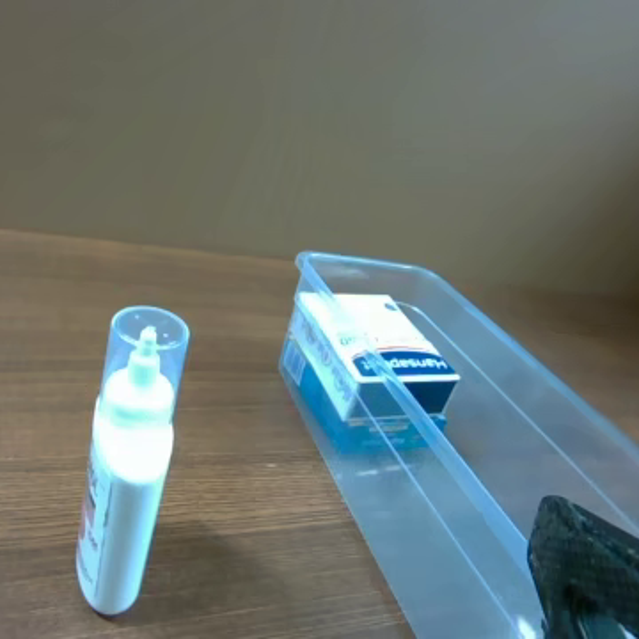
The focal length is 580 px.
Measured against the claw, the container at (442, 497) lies right.
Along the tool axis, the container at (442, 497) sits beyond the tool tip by 137 mm.
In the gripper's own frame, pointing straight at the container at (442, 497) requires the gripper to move down.
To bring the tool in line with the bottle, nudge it left.
